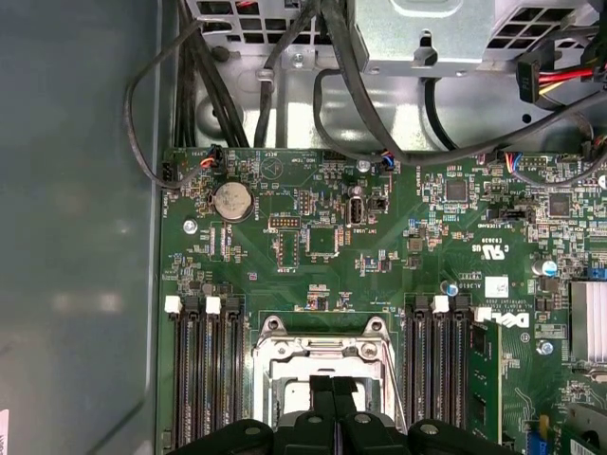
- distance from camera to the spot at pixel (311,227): 8.1 inches
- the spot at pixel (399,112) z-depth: 8.8 inches
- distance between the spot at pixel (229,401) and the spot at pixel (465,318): 5.2 inches
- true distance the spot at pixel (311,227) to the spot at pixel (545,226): 5.1 inches
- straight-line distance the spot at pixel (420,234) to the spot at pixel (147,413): 6.8 inches
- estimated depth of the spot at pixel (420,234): 8.1 inches
